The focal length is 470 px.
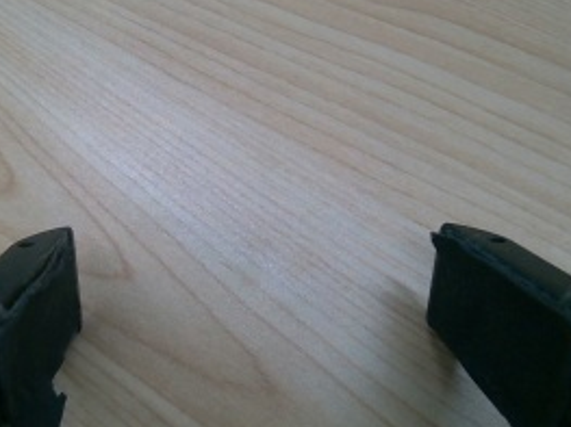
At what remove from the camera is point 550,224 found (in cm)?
13.1

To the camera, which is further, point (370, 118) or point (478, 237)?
point (370, 118)

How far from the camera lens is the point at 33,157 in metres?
0.120

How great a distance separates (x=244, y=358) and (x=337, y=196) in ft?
0.159

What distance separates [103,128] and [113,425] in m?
0.078

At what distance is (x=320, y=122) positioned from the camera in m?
0.137

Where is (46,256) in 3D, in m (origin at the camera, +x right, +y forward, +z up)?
(-0.039, 0.072, -0.007)

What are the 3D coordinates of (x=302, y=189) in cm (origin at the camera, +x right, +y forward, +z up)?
(0.4, 12.6, 0.6)

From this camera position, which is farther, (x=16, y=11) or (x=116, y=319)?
(x=16, y=11)

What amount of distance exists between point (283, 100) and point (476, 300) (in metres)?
0.081

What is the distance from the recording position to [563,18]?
0.172 metres

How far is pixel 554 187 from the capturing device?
5.37 inches

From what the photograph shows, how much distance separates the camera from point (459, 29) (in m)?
0.164

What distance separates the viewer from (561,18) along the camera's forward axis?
17.2 centimetres

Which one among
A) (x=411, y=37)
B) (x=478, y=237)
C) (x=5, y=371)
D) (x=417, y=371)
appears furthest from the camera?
(x=411, y=37)

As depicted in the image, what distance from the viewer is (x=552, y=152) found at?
143 mm

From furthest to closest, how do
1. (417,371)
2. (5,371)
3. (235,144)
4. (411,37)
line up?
(411,37) > (235,144) > (417,371) > (5,371)

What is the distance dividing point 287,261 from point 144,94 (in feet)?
0.215

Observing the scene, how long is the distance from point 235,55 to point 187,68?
16mm

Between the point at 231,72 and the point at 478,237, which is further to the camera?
the point at 231,72

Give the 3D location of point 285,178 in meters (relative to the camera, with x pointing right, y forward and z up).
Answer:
(0.000, 0.126, 0.009)

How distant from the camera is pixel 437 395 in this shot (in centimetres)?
10.5

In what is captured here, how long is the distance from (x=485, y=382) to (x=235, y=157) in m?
0.078
